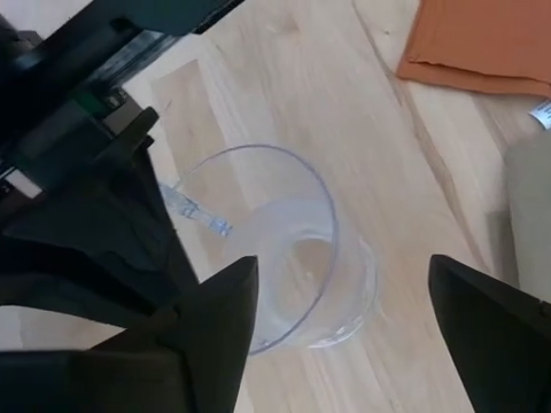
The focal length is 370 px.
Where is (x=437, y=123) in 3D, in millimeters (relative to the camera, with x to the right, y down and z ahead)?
(120, -61, 263)

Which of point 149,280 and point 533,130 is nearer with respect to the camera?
point 149,280

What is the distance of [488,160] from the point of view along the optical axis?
0.25m

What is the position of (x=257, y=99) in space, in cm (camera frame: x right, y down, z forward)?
(-1.4, -8.9, 31.1)

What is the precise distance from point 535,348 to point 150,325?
0.07 m

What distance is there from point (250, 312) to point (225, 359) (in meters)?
0.02

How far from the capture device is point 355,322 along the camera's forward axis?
0.841 feet

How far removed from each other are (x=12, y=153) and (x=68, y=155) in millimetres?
15

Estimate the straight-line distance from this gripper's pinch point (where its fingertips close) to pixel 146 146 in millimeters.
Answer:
84

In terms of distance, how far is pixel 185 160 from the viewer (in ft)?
1.05

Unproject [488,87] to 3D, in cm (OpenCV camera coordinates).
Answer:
(15.1, -8.5, 25.0)

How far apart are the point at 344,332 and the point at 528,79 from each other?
0.21 meters

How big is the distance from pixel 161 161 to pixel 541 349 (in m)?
0.31

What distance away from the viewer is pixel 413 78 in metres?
0.27

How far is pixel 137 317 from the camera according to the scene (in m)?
0.13

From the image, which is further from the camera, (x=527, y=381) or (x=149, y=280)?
(x=149, y=280)

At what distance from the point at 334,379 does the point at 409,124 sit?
19.3 cm

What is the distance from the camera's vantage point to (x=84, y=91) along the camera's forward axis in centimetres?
10.2

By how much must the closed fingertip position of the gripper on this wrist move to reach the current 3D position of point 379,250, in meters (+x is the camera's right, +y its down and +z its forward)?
(0.054, 0.012, 0.154)

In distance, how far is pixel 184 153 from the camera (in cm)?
32.3

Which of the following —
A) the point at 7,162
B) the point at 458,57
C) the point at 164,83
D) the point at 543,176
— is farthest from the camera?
the point at 164,83

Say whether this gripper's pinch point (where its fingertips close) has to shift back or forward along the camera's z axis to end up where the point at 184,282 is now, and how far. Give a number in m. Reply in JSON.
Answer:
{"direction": "forward", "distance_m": 0.023}

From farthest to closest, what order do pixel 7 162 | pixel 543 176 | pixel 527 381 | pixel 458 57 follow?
pixel 458 57
pixel 543 176
pixel 7 162
pixel 527 381

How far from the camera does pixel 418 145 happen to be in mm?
265

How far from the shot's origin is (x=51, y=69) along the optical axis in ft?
0.32

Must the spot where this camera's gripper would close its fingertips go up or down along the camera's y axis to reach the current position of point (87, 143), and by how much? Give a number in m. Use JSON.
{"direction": "up", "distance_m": 0.037}

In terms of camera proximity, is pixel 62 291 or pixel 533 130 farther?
pixel 533 130
